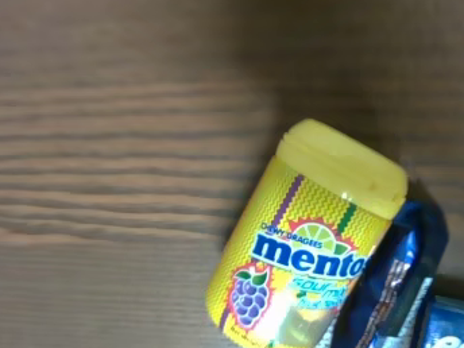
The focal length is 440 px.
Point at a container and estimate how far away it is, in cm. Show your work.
Pixel: (329, 196)
Edges: (242, 346), (358, 143)
Span in the image = sqrt((358 - 242)^2 + (346 - 143)^2) = 234 px
Physical span ≈ 9.2 cm
Distance = focal length * physical span / span in the image = 440 * 9.2 / 234 = 17.3 cm
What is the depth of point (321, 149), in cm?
16.4
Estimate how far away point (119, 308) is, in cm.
24.3
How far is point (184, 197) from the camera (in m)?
0.228
